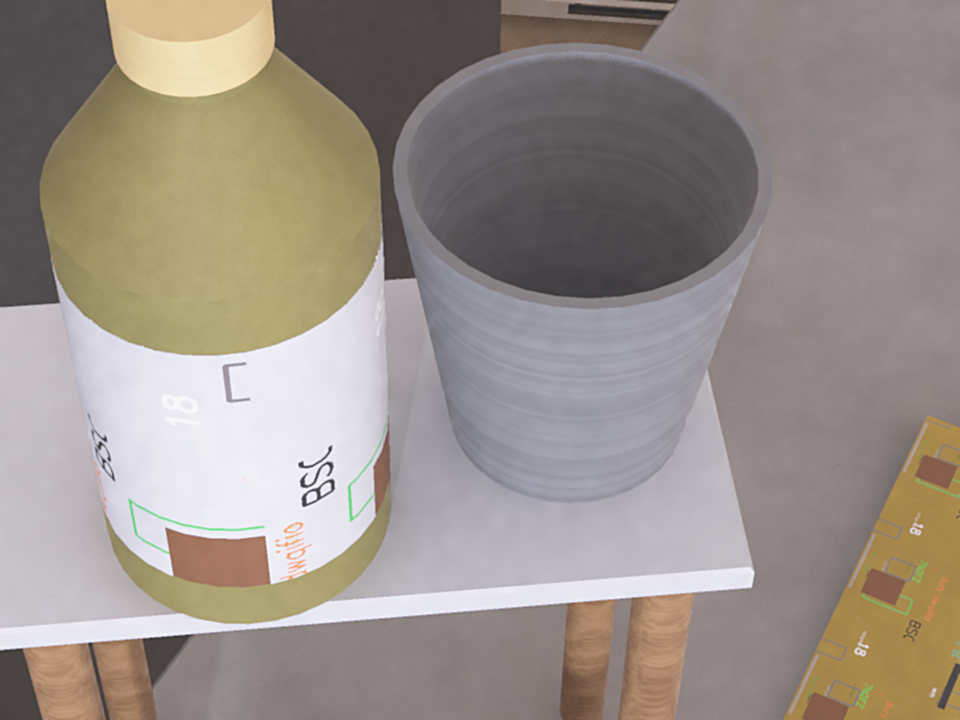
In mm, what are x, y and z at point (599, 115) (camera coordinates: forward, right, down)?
(502, 28, -58)

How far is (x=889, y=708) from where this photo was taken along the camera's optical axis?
0.705 metres

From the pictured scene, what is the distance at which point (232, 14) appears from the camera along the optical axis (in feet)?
1.262

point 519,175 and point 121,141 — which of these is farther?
point 519,175

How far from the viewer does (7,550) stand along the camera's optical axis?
500 millimetres

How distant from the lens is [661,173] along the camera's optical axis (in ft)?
1.657

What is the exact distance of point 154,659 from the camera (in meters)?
1.215

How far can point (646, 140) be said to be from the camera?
50.2 cm

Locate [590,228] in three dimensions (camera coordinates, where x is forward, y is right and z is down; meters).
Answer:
(0.524, 0.027, -0.032)

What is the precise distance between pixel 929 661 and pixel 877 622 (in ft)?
0.072

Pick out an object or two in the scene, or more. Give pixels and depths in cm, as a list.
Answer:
- cup [577,220]: 52.3 cm

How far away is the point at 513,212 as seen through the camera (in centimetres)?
51.7

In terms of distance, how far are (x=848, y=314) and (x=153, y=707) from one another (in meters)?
0.318

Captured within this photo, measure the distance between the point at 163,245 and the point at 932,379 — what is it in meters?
0.472

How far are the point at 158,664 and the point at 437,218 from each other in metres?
0.777

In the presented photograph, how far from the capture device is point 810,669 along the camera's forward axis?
71.4cm

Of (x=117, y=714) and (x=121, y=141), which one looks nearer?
(x=121, y=141)

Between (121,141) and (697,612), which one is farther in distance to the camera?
(697,612)
